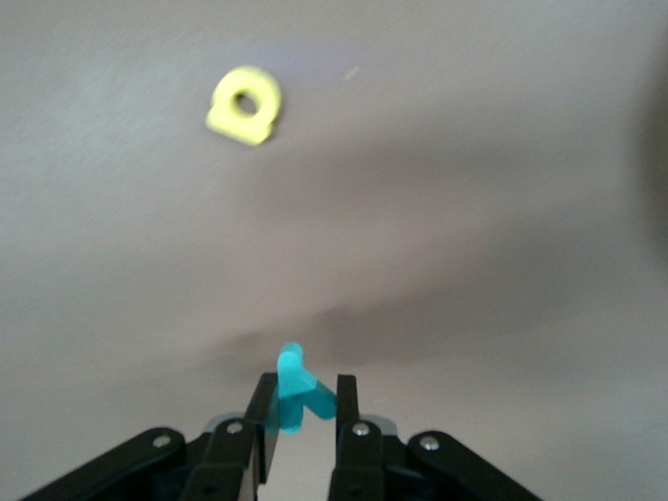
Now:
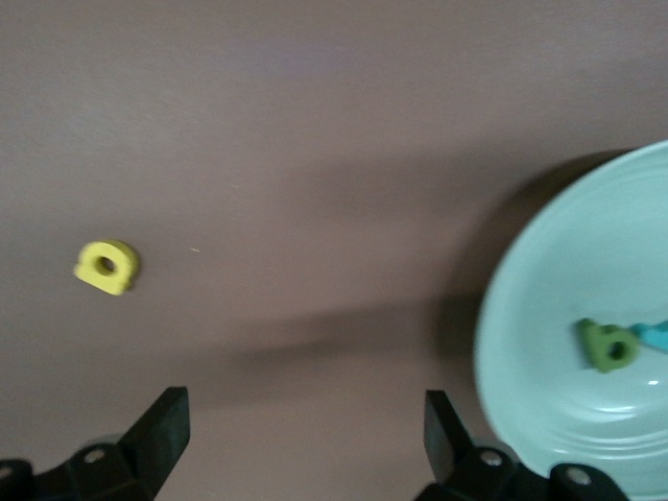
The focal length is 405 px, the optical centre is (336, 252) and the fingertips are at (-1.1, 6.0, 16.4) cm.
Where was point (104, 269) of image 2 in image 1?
[243, 110]
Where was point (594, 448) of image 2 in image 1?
out of view
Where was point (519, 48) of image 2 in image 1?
out of view
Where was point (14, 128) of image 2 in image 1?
out of view
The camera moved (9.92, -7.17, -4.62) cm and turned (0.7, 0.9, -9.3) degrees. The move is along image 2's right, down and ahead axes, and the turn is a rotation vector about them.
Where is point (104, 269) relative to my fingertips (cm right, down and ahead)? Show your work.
Same point in image 1: (243, 110)
Lens distortion: small
Corrected for the turn = (243, 110) rotated by (-0.7, -0.9, 9.3) degrees = (261, 101)
Parallax in y = 101 - 269 = -168 px
Pixels from centre = 101 - 252 = -151 px
Depth = (focal length × move down - pixels from centre × move ahead) / parallax = (405 × (-7.17) - (-151) × (-4.62)) / (-168) = (-2903.85 - 697.62) / (-168) = -3601.47 / (-168) = 21.4 cm
Right of the camera = (x - centre x) × depth / focal length = (104 - 336) × 21.4 / 405 = -12.3 cm
Down from the camera = (y - centre y) × depth / focal length = (269 - 252) × 21.4 / 405 = 0.9 cm
From the fingertips = (right, down, depth) - fingertips = (-12.3, 0.9, 21.4) - (-1.1, 6.0, 16.4) = (-11.2, -5.1, 5.0) cm
Is that point where the fingertips would close? no
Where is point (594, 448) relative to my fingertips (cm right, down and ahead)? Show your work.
Same point in image 1: out of view, so can't triangulate
Depth by eye ≈ 23.6 cm
Right of the camera ≈ 15.2 cm
Down from the camera ≈ 11.6 cm
From the fingertips = (right, down, depth) - fingertips = (15.2, 11.6, 23.6) - (-1.1, 6.0, 16.4) = (16.3, 5.6, 7.2) cm
Is that point where the fingertips would close? no
